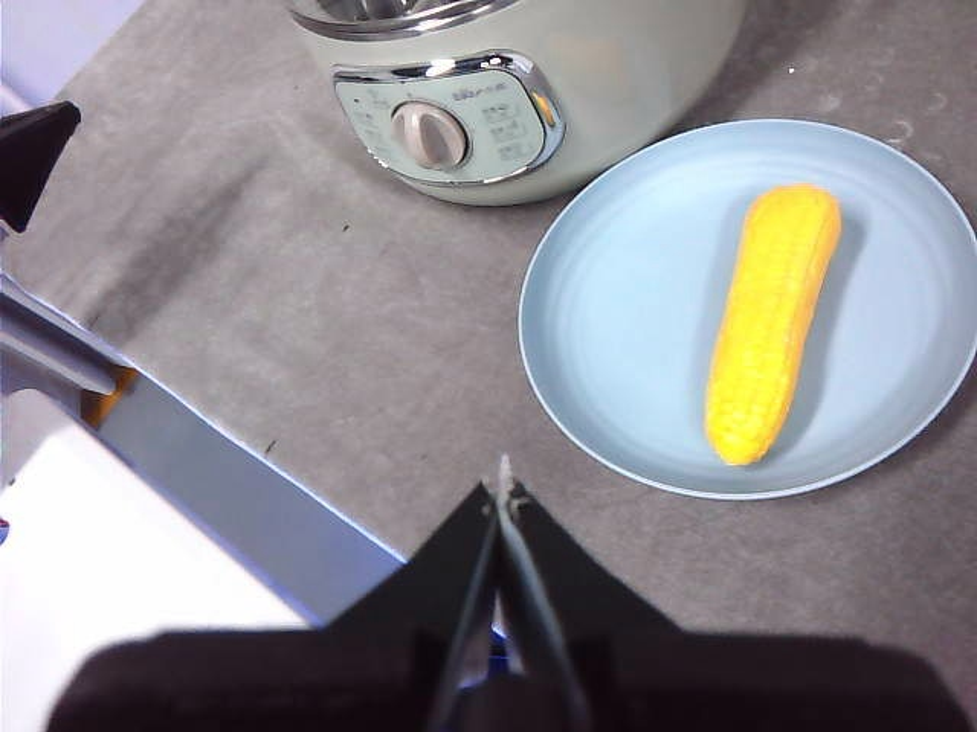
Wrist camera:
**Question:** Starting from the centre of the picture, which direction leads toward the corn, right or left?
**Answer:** Right.

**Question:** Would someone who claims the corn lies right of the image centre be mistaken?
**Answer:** No.

